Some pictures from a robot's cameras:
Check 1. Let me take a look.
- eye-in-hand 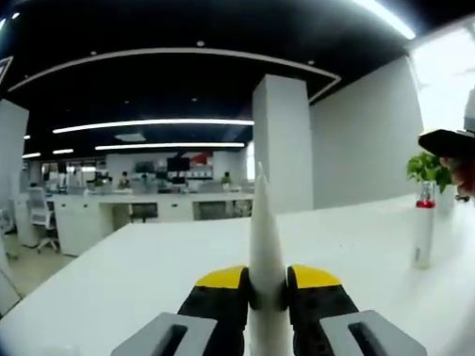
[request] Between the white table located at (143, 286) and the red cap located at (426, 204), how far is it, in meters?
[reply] 0.53
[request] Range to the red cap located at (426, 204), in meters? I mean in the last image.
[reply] 0.23
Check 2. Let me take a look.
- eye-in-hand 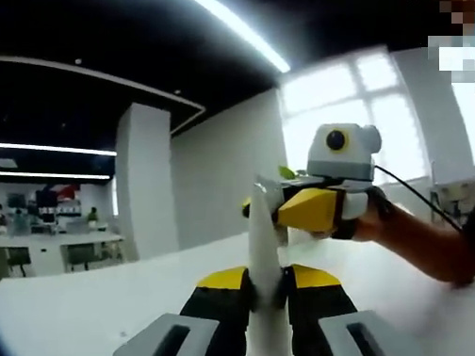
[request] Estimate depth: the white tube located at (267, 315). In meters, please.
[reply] 0.09
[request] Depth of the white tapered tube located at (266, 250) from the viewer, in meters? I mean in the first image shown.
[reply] 0.09
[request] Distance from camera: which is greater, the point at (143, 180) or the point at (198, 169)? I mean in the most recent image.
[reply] point at (198, 169)
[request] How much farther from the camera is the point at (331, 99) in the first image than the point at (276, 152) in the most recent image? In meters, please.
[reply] 0.62
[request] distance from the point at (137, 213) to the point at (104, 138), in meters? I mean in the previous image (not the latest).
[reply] 3.91
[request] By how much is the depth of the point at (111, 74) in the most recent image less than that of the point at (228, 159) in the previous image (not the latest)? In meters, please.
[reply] 3.54
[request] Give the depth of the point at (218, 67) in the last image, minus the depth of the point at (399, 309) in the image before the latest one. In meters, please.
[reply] 2.32
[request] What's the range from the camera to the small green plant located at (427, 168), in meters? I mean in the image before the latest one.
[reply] 0.59
